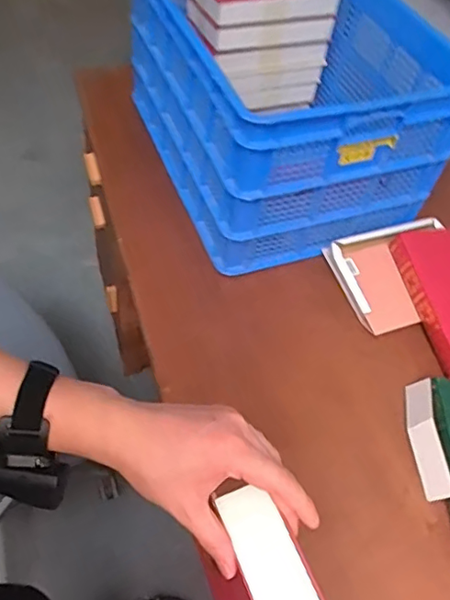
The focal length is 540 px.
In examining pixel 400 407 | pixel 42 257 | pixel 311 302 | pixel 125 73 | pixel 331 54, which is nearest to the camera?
pixel 400 407

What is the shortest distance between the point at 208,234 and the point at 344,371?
14.80 inches

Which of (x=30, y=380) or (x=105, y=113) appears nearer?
(x=30, y=380)

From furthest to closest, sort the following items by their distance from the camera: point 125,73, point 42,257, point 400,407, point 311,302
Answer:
point 42,257 → point 125,73 → point 311,302 → point 400,407

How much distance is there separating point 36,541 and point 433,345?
1230 mm

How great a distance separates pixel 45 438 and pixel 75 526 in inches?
52.64

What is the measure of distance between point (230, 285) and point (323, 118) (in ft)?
1.248

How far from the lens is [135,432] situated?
418mm

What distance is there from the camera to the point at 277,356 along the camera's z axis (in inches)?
39.79

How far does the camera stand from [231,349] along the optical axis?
102.7cm

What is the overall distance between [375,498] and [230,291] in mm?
431

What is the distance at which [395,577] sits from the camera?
0.785 m

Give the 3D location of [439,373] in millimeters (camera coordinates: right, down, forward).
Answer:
(361, 122, 949)

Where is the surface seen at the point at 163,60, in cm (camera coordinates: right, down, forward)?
(-12.5, -48.6, 106.7)

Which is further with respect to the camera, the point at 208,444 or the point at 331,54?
the point at 331,54

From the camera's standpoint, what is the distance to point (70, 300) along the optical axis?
2.452 m

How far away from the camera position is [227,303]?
1.051m

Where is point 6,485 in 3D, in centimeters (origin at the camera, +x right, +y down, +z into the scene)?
(-17.0, 14.4, 42.6)

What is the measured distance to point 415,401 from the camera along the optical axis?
89.6 centimetres

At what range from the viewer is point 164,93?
1193 millimetres

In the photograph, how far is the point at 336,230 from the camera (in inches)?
41.39

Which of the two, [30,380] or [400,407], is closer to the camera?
[30,380]

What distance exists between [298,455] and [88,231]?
1.811 m
